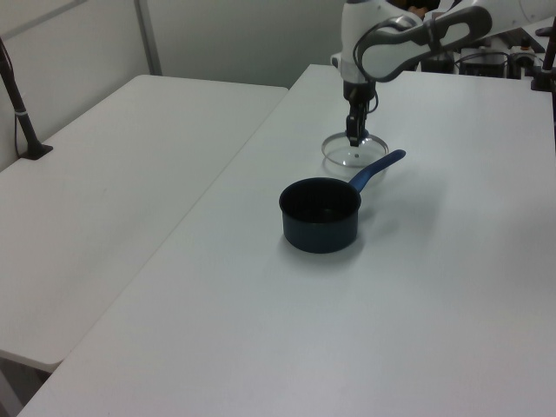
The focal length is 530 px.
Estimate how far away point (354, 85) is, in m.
1.205
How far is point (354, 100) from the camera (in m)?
1.225
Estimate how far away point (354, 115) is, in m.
1.232
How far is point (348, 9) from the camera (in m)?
1.097
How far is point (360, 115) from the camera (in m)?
1.257
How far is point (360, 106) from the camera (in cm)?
123.9
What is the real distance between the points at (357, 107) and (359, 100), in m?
0.018
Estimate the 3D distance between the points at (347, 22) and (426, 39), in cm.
20.3
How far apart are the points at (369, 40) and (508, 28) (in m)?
0.249
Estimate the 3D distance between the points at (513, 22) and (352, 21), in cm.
31.7
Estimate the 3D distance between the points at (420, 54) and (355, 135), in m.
0.301
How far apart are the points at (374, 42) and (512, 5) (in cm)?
24.6
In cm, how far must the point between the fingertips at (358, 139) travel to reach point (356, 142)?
4.5
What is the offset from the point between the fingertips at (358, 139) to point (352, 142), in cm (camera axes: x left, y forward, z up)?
2.1, -3.9, -1.1
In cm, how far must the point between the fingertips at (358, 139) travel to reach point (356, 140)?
4.9
